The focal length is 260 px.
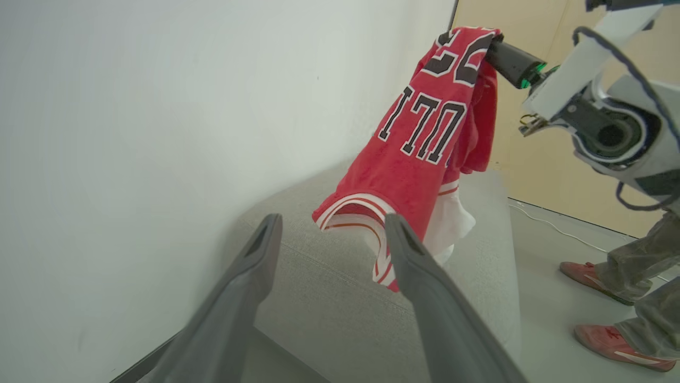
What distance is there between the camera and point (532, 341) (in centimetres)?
74.6

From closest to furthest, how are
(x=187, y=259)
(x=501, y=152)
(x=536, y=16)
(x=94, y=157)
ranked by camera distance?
(x=94, y=157) < (x=187, y=259) < (x=536, y=16) < (x=501, y=152)

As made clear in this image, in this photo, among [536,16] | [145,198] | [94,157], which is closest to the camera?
[94,157]

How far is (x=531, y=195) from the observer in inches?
65.82

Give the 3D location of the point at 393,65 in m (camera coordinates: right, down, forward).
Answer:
(0.218, -0.482, 1.048)

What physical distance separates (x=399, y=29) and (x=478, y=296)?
0.96 meters

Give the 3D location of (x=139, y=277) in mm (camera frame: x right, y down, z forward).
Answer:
(-353, 165, 442)

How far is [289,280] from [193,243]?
0.734 ft

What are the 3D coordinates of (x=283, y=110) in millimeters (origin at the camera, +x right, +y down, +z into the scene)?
(-131, -171, 603)

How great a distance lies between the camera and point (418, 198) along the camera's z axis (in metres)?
0.25

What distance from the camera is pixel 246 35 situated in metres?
0.45

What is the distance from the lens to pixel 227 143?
0.50m

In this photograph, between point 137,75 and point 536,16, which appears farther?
point 536,16

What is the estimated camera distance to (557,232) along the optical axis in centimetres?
140.8

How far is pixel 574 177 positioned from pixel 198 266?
2.00 meters

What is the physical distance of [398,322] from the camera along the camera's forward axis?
0.37m

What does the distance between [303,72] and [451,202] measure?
478 mm

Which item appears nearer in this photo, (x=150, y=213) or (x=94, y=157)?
(x=94, y=157)

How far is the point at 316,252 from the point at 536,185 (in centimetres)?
177.4

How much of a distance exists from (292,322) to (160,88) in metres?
0.44

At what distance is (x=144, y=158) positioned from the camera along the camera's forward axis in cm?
38.3

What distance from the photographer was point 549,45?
137.3 centimetres

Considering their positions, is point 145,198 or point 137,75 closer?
point 137,75
